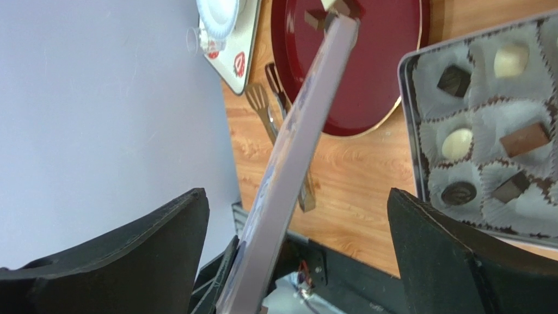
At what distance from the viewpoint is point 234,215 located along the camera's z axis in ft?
3.221

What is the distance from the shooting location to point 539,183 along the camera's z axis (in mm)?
284

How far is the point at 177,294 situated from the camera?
0.368 feet

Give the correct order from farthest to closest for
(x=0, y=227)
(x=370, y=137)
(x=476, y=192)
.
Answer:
(x=0, y=227)
(x=370, y=137)
(x=476, y=192)

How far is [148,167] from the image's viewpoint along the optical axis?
34.03 inches

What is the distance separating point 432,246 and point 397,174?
383mm

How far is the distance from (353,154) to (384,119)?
0.374 feet

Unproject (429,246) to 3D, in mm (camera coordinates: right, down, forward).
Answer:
(42, 25, 96)

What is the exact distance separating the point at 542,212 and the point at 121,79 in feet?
2.701

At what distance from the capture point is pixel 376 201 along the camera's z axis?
1.655 ft

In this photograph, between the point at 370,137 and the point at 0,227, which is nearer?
the point at 370,137

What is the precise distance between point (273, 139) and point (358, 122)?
22.5 cm

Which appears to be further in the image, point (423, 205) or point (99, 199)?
point (99, 199)

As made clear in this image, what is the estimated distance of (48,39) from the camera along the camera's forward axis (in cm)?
74.4

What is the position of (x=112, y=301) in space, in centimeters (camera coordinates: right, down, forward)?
(-3.4, 3.0, 7.5)

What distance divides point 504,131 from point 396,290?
296 millimetres

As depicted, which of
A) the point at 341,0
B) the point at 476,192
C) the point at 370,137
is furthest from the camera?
the point at 370,137

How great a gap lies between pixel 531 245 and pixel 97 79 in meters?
0.837

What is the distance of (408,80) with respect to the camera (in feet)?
1.179

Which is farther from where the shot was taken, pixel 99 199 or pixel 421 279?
pixel 99 199

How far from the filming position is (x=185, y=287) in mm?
120

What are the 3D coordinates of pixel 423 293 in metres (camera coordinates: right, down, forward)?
(0.043, 0.040, 0.102)

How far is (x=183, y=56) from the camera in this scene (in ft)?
2.909
